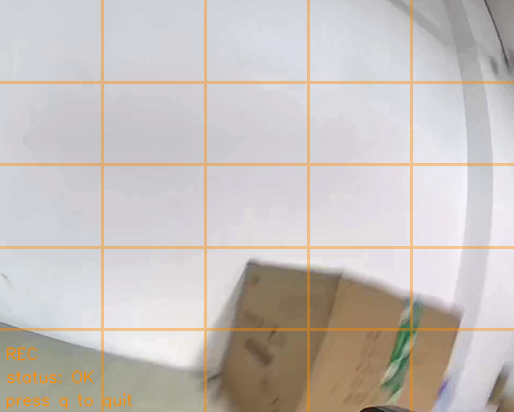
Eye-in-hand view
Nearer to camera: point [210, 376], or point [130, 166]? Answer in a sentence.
Point [210, 376] is nearer.
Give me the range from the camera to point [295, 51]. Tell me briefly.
Depth: 139.8cm.
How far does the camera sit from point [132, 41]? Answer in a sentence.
It's about 113.5cm away.
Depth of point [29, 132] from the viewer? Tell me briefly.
94.5cm, roughly.
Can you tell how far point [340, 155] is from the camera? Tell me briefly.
Maybe 141.7cm.
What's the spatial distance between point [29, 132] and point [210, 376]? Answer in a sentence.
They're about 116.1cm apart.
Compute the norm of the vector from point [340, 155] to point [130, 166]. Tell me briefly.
About 93.4cm apart.
